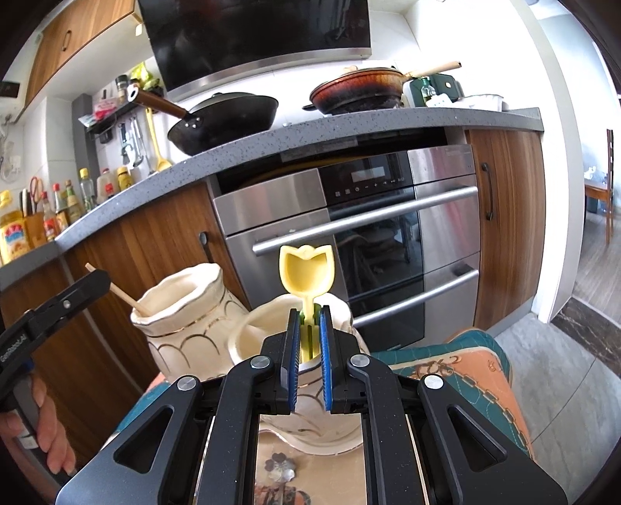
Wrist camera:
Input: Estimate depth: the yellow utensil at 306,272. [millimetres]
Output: 137 mm
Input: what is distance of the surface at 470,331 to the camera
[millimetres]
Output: 241 mm
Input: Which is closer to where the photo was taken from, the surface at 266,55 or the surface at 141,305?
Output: The surface at 141,305
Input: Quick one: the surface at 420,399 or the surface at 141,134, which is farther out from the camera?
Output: The surface at 141,134
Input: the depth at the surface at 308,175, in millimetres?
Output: 415 mm
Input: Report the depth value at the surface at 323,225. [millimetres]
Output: 410 mm
